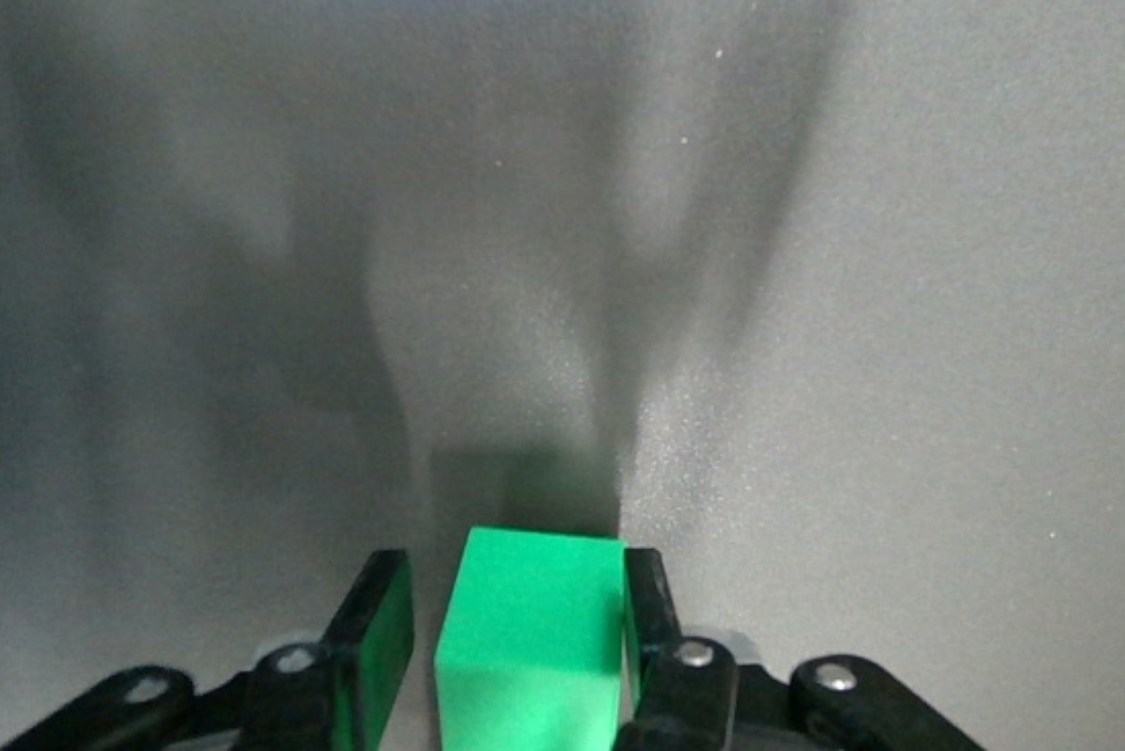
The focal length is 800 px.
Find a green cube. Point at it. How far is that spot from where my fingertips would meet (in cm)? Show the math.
Where the fingertips would meet: at (517, 627), depth ≈ 16.4 cm
Green cube: at (526, 666), depth ≈ 13.7 cm
Forward = object depth - fingertip depth = 13.7 - 16.4 = -2.7 cm
Right of the fingertips ≈ 0.3 cm
Down from the fingertips ≈ -0.3 cm
Total distance = sqrt(forward^2 + right^2 + down^2) = sqrt((-2.7)^2 + 0.3^2 + (-0.3)^2) = 2.7 cm
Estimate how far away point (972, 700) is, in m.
0.199
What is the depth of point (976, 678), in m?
0.195
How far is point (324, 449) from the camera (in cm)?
16.8
